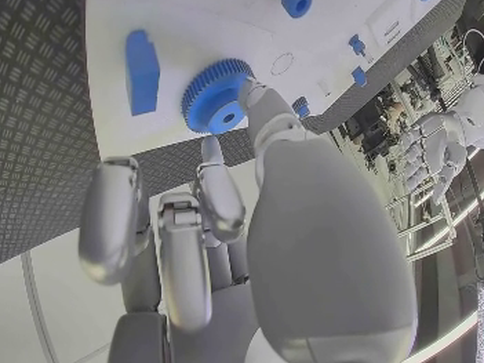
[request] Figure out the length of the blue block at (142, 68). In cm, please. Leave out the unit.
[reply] 3.1
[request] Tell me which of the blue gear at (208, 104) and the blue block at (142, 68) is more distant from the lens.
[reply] blue gear
